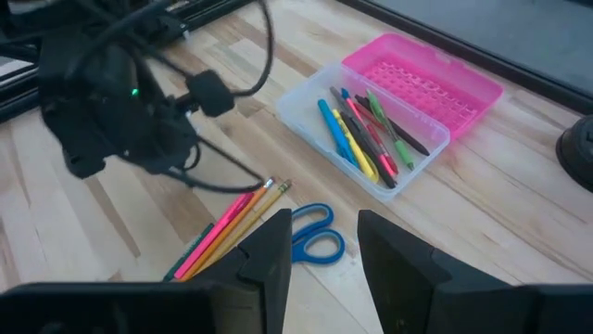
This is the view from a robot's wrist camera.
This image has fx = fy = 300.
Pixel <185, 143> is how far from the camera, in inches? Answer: The depth is 11.2 in.
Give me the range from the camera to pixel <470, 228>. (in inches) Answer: It's roughly 13.7 in from the lens.
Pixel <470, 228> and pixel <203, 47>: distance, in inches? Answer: The distance is about 21.7 in.
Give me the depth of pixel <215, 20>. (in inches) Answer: 25.4 in.
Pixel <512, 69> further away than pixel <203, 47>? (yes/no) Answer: no
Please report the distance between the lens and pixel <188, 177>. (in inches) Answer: Depth: 15.1 in.
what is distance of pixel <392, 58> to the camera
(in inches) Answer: Estimated at 20.7 in.
